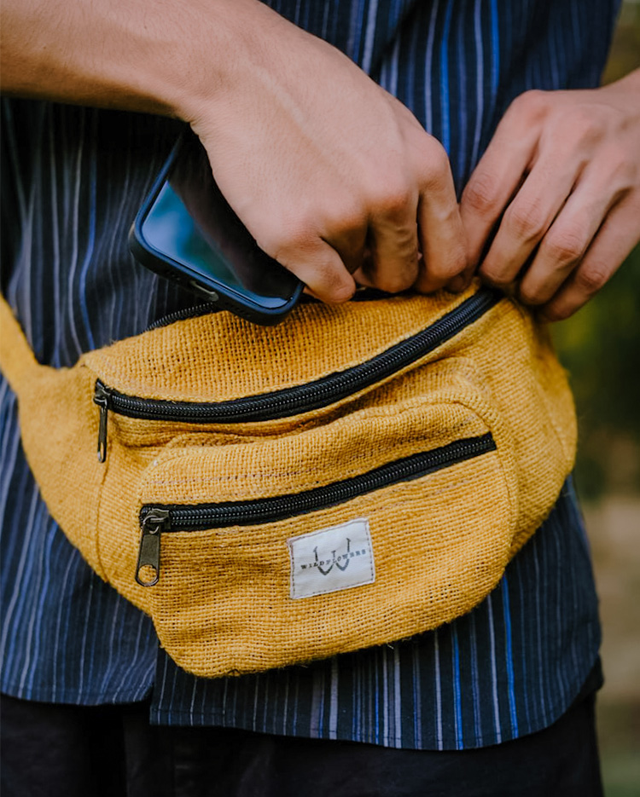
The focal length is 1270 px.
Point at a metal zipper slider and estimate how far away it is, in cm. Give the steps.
Location: (103, 418)
Edge pixels: (101, 382), (102, 461)
Size in the image = sqrt((102 - 101)^2 + (461 - 382)^2) = 79 px
Real size ≈ 3.6 cm
Distance from the camera = focal length * real size / size in the image = 1270 * 3.6 / 79 = 57.9 cm
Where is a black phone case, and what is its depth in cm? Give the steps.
Location: (194, 277)
Edge pixels: (139, 210), (272, 325)
Size in the image = sqrt((272 - 139)^2 + (325 - 210)^2) = 176 px
Real size ≈ 7.5 cm
Distance from the camera = focal length * real size / size in the image = 1270 * 7.5 / 176 = 54.1 cm
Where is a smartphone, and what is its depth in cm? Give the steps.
Location: (207, 242)
Edge pixels: (156, 181), (276, 322)
Size in the image = sqrt((276 - 156)^2 + (322 - 181)^2) = 185 px
Real size ≈ 8.0 cm
Distance from the camera = focal length * real size / size in the image = 1270 * 8.0 / 185 = 54.9 cm
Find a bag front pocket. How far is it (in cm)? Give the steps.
Location: (324, 534)
Edge pixels: (140, 580), (511, 481)
Size in the image = sqrt((511 - 140)^2 + (580 - 481)^2) = 384 px
Real size ≈ 17.1 cm
Distance from the camera = focal length * real size / size in the image = 1270 * 17.1 / 384 = 56.6 cm
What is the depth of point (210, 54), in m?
0.542
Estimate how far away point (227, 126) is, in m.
0.541
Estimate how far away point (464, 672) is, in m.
0.596
